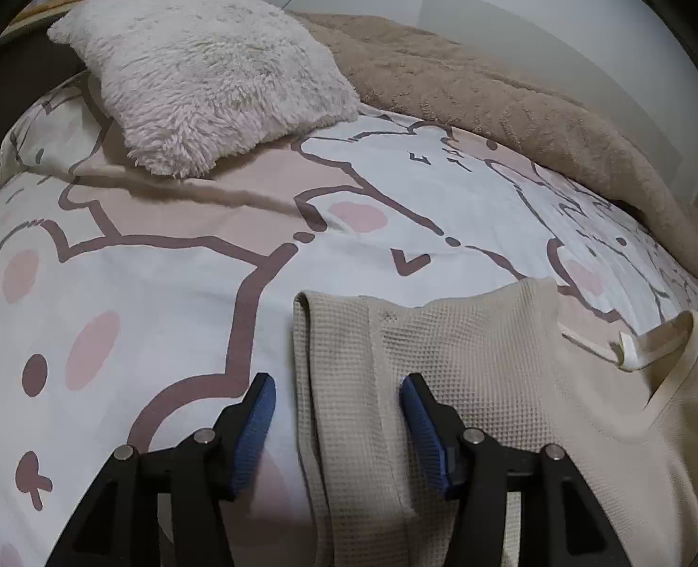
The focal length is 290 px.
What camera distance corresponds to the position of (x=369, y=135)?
0.362 m

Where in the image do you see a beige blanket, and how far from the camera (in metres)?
(528, 108), 0.419 metres

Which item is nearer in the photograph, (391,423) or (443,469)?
(443,469)

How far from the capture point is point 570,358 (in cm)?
13.3

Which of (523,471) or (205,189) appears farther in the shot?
(205,189)

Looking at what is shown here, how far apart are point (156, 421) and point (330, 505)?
0.246 ft

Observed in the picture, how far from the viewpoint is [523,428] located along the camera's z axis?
88 millimetres

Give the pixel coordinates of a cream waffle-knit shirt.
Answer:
[504, 399]

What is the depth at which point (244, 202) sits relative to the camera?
0.194 meters

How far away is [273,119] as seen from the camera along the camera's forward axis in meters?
0.246

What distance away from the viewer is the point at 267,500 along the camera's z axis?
0.252 ft

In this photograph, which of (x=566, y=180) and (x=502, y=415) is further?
(x=566, y=180)

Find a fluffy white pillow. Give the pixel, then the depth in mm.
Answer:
[208, 75], 173 mm

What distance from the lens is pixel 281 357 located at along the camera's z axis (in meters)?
0.118

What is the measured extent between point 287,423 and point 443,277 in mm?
122

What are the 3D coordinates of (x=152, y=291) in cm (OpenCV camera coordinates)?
(-10.6, 0.2, 12.9)

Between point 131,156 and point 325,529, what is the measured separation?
0.842ft

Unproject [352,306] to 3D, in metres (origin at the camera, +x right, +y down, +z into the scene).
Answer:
(0.001, 0.010, 0.127)

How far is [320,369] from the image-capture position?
10.7cm
